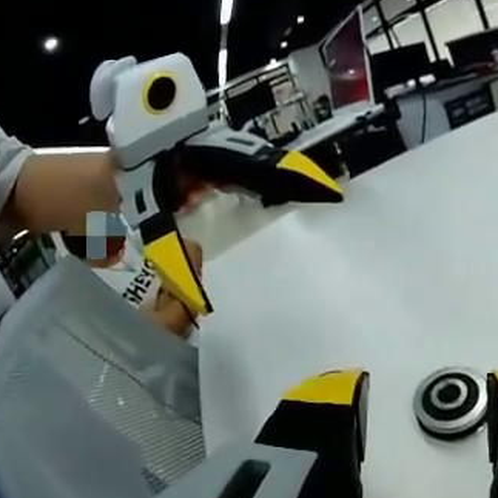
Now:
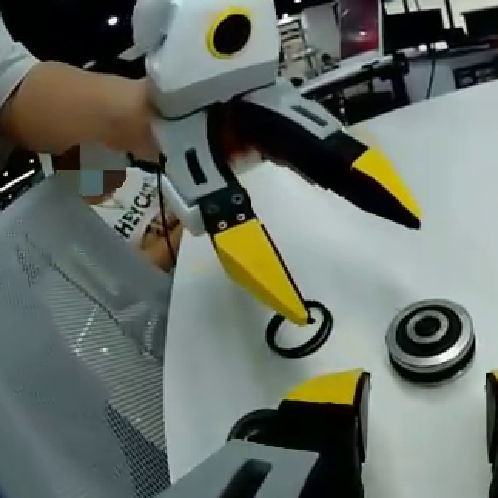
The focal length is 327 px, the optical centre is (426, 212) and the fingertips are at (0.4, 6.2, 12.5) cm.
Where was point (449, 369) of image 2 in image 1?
[469, 428]
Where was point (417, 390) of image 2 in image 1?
[442, 447]
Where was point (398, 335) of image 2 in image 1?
[424, 401]
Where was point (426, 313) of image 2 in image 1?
[447, 381]
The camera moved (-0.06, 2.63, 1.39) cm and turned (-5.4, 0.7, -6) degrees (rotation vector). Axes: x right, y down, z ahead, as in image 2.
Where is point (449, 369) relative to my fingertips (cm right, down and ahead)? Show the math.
In image 1: (469, 428)
Lens distortion: too large to triangulate
Depth ≈ 13.3 cm
Right of the camera ≈ 1.0 cm
Down from the camera ≈ 7.0 cm
From the fingertips = (right, down, depth) - fingertips = (1.0, 7.0, 13.3) - (0.4, 6.2, 12.5) = (0.6, 0.8, 0.8) cm
If I closed now, would that point be between the fingertips? maybe
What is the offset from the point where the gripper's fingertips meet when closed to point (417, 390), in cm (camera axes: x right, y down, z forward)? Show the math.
In image 1: (442, 447)
Lens distortion: too large to triangulate
Depth ≈ 13.8 cm
Right of the camera ≈ -0.5 cm
Down from the camera ≈ 8.4 cm
From the fingertips = (right, down, depth) - fingertips = (-0.5, 8.4, 13.8) - (0.4, 6.2, 12.5) = (-0.9, 2.2, 1.3) cm
If I closed now, would that point be between the fingertips? no
